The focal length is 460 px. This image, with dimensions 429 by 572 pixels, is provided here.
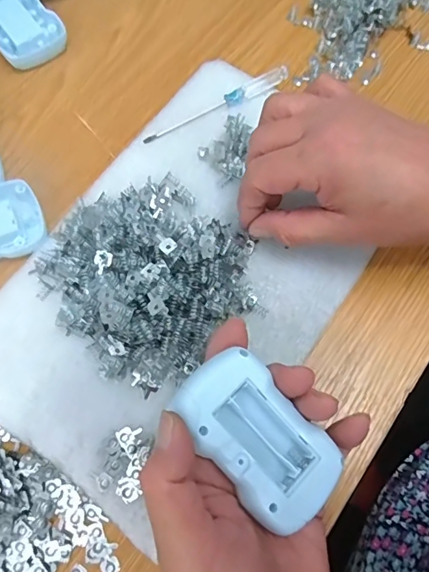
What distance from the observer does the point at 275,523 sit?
20.8 centimetres

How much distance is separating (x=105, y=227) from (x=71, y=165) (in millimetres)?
77

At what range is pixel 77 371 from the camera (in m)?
0.273

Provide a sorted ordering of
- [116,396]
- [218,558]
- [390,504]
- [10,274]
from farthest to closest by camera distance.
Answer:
1. [390,504]
2. [10,274]
3. [116,396]
4. [218,558]

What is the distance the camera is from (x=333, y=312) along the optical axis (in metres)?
0.291

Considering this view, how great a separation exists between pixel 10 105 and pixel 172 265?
209 mm

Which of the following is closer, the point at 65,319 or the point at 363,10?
the point at 65,319

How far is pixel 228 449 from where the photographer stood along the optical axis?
210mm

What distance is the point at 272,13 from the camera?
0.400 metres

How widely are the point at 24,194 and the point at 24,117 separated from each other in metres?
0.085

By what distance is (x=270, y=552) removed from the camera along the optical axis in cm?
20.8

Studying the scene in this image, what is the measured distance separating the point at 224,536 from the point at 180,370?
98 millimetres

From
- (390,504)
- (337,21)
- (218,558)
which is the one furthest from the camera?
(337,21)

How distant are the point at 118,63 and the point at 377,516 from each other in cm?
40.5

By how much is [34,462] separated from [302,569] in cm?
15.6

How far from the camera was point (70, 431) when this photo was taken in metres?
0.260

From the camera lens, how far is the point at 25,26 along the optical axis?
0.376 m

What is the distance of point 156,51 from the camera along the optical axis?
0.388 metres

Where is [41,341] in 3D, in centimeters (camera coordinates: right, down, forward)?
(-10.7, 3.4, 27.9)

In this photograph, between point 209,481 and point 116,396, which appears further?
point 116,396

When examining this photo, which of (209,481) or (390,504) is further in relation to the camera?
(390,504)

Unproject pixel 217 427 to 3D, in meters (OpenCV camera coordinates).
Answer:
(0.001, 0.066, 0.210)

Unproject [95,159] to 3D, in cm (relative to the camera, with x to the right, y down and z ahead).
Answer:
(-9.0, -9.5, 34.2)
